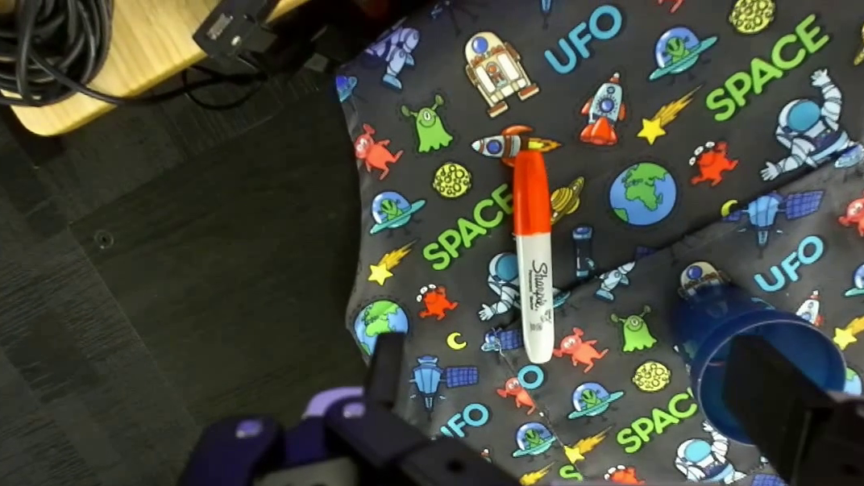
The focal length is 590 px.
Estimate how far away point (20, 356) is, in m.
1.346
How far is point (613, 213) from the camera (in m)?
0.373
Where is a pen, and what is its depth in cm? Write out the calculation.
Location: (533, 259)
Edge pixels: (530, 150), (537, 362)
Apparent size = √((537 - 530)² + (362 - 150)²) = 212 px
Actual size ≈ 13.8 cm
Distance = focal length · actual size / apparent size = 590 · 13.8 / 212 = 38.4 cm
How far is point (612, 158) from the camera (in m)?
0.361
